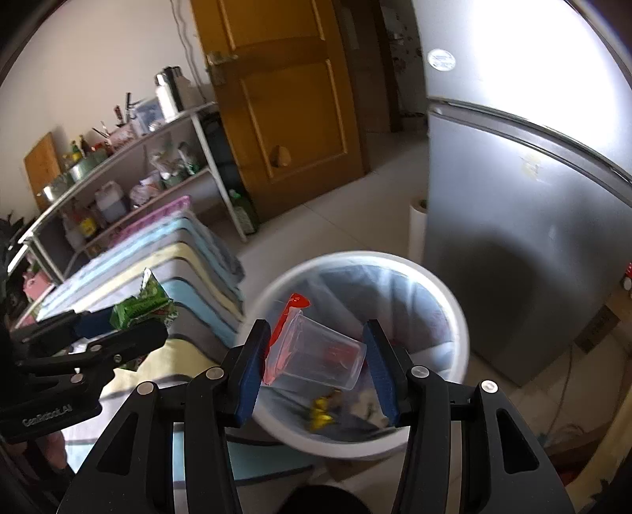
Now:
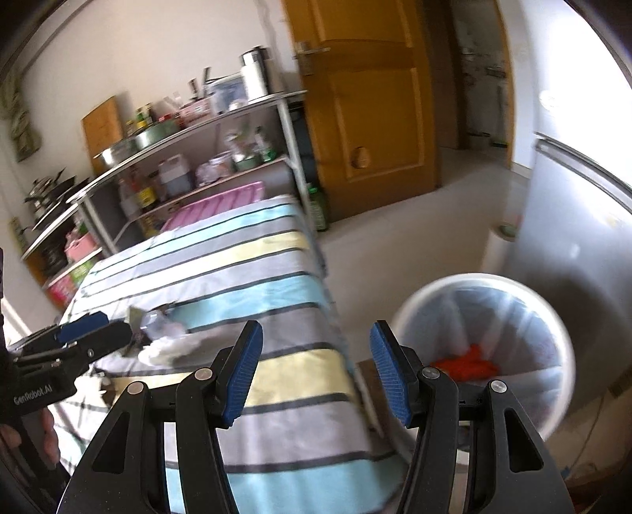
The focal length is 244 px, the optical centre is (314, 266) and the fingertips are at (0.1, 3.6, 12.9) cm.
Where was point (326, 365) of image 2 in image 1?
[173, 353]
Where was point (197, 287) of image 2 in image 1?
[108, 303]
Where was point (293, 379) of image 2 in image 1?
[152, 365]
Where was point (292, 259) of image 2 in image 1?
[169, 268]
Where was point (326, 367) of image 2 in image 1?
[173, 354]
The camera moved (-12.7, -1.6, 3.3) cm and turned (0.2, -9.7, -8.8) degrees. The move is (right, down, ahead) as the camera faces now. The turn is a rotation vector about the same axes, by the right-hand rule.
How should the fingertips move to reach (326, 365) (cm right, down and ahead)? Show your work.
Same point in image 1: (173, 353)
Lens distortion: too large to triangulate
Estimated depth ≈ 19.4 cm
Right of the camera ≈ 1.0 cm
Down from the camera ≈ 8.4 cm
From the fingertips = (right, down, depth) - fingertips = (1.0, 8.4, 19.4) - (0.1, 3.6, 12.9) = (0.9, 4.8, 6.5) cm
Would closing now pinch that exact spot? no
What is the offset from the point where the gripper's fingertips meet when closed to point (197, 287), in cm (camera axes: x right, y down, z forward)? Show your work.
Same point in image 1: (108, 303)
Lens distortion: too large to triangulate
Estimated depth ≈ 30.8 cm
Right of the camera ≈ -16.0 cm
Down from the camera ≈ 3.0 cm
From the fingertips = (right, down, depth) - fingertips = (-16.0, 3.0, 30.8) - (0.1, 3.6, 12.9) = (-16.1, -0.6, 17.9) cm
Would closing now pinch that exact spot? no
